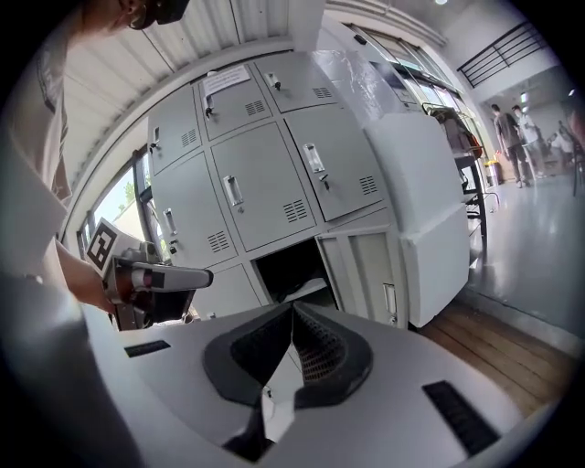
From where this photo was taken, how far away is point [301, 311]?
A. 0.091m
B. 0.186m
A.
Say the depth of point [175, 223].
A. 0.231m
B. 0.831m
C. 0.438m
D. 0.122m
C.
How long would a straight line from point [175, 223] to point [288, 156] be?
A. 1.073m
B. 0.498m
B.
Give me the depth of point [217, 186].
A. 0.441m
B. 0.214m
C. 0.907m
A.
